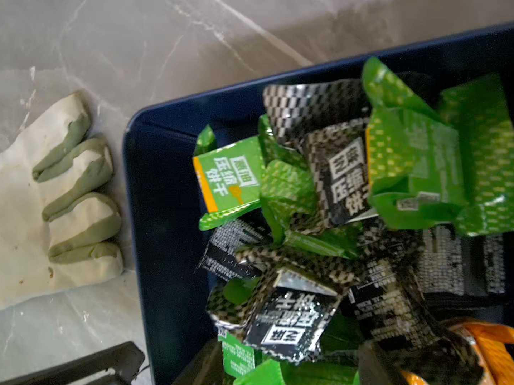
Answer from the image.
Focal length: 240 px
Tell me whether the jaws would still fall short of the glove at pixel (x=10, y=230) once pushed 9.7 centimeters along their axis. Format: JSON -> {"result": true}
Tell me whether the jaws would still fall short of the box at pixel (x=159, y=241) once pushed 4.1 centimeters along their axis. Format: JSON -> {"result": true}
Tell me whether the jaws would still fall short of the crumpled black wrapper at pixel (x=437, y=353) once pushed 2 centimeters along their axis. Format: JSON -> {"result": false}
